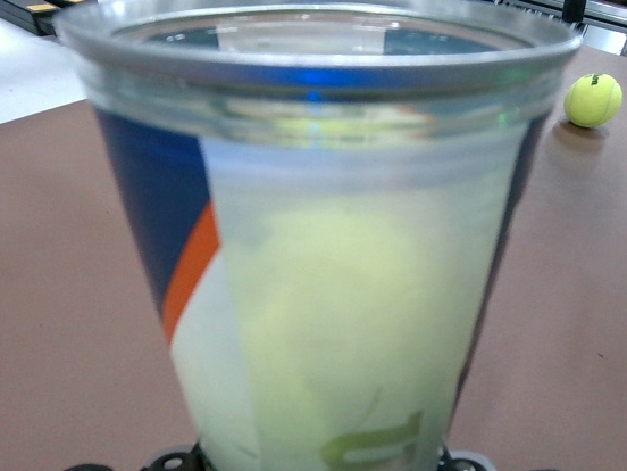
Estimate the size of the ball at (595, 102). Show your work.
Actual span ≈ 6.4 cm
Edge pixels: (575, 82), (610, 117)
Span in pixels = √((610 − 575)² + (117 − 82)²) = 49 px
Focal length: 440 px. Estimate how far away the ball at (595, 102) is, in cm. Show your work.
Distance = focal length × actual span / span in pixels = 440 × 6.4 / 49 = 57.5 cm
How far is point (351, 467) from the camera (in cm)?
10.3
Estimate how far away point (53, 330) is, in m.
0.262
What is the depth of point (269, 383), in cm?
9.1
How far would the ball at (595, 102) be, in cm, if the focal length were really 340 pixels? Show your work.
Distance = focal length × actual span / span in pixels = 340 × 6.4 / 49 = 44.4 cm
